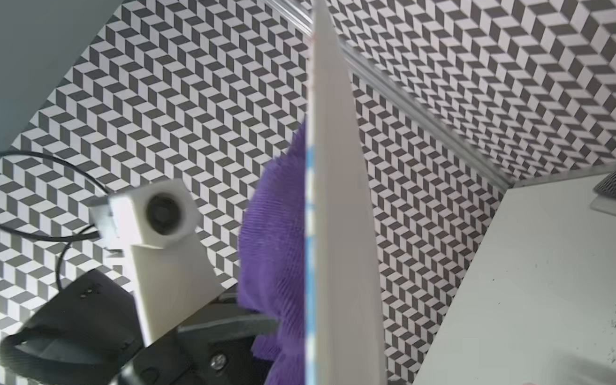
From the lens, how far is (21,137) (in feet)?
2.115

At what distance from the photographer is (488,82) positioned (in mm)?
532

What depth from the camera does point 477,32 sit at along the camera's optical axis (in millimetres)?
469

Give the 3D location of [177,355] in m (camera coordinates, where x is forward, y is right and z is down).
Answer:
(0.161, -0.064, 0.076)

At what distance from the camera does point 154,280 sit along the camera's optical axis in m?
0.172

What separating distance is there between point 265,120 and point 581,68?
546 mm

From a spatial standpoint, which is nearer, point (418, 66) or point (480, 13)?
point (480, 13)

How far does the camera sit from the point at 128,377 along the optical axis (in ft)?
0.496

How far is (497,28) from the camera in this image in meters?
0.442

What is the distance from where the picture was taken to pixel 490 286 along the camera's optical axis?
580 millimetres

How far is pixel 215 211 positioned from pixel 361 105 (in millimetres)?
385

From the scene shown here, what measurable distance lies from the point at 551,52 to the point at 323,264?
529mm

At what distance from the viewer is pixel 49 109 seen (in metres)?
0.653

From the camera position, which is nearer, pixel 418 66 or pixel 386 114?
pixel 418 66

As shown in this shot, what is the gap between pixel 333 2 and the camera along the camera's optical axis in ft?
2.074

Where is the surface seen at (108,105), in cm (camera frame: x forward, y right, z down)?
(66.4, -37.9, -15.4)

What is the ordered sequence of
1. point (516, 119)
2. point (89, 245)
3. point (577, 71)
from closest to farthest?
point (577, 71)
point (516, 119)
point (89, 245)

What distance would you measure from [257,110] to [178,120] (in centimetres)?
15.7

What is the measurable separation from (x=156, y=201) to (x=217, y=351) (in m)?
0.079

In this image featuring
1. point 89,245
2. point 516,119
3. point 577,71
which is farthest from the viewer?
point 89,245

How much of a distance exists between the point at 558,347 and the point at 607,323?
0.070m

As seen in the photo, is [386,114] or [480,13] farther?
[386,114]

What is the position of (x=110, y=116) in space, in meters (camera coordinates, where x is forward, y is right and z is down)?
(0.664, -0.375, -0.135)
